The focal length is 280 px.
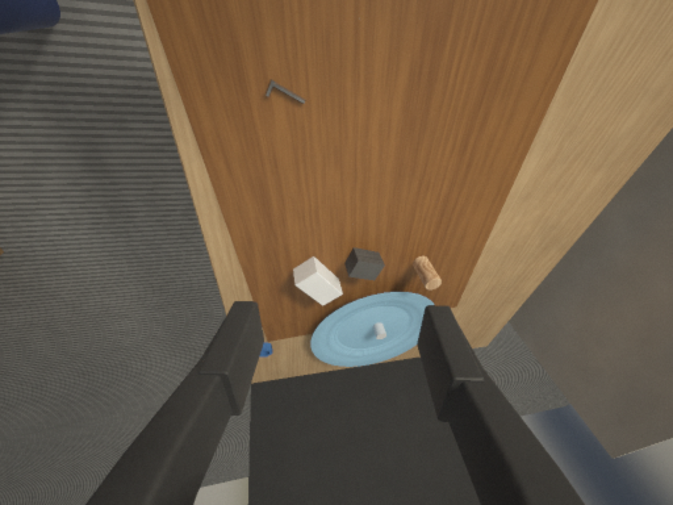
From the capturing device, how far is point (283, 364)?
0.57 metres

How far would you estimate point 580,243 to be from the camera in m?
0.59

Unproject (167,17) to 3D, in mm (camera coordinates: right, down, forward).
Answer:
(-121, -168, 200)

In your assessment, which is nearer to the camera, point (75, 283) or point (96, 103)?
point (96, 103)

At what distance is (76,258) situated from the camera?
1.03m

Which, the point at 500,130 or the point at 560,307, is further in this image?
the point at 560,307

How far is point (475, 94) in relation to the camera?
0.28 metres

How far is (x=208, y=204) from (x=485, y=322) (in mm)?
611

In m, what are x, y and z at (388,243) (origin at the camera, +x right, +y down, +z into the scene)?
(0.074, -0.012, 0.397)

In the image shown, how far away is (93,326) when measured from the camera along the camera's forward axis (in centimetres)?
128.8

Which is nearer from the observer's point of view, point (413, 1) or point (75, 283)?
point (413, 1)

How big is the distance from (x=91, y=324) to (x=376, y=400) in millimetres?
1336

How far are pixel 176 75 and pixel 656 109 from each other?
0.53 metres

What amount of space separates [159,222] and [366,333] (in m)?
0.88

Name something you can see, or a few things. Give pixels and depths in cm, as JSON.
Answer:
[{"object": "cap", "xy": [379, 330], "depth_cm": 51.4}, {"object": "plate", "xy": [356, 329], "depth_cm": 52.7}, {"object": "block", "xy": [364, 263], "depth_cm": 37.4}, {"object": "hex key", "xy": [283, 90], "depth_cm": 24.1}, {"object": "cylinder", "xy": [426, 272], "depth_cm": 40.5}]

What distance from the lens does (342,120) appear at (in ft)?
0.89

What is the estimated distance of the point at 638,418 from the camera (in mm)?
515

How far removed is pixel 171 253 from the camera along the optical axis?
43.39 inches
